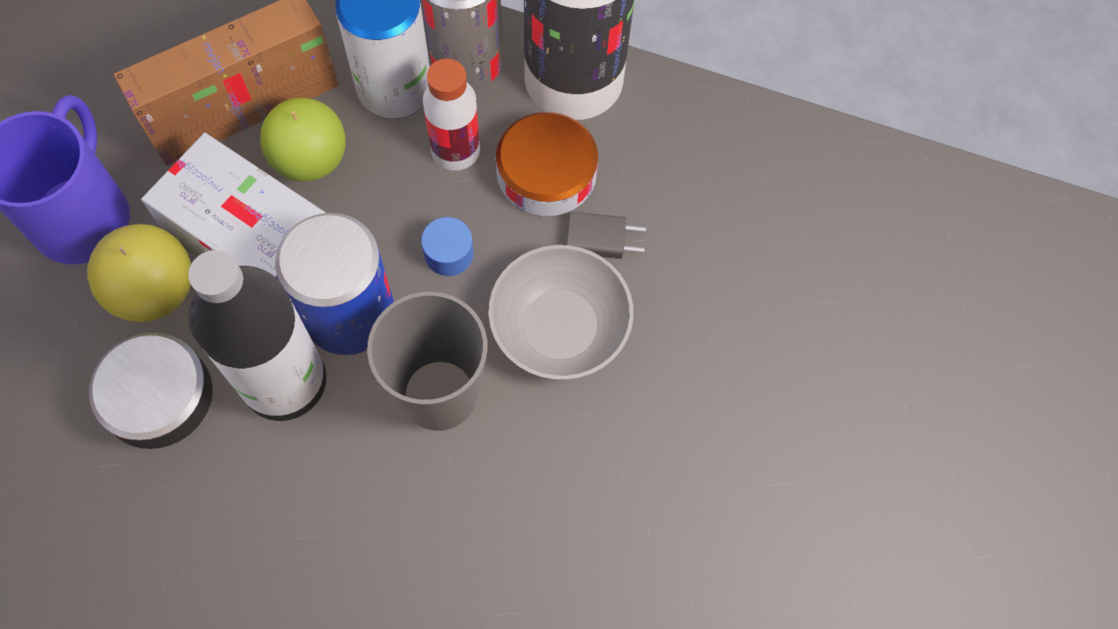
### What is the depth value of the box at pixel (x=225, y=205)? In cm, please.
85.2

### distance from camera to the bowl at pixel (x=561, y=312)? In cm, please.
89.4

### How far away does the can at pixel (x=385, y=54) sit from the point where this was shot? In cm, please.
87.0

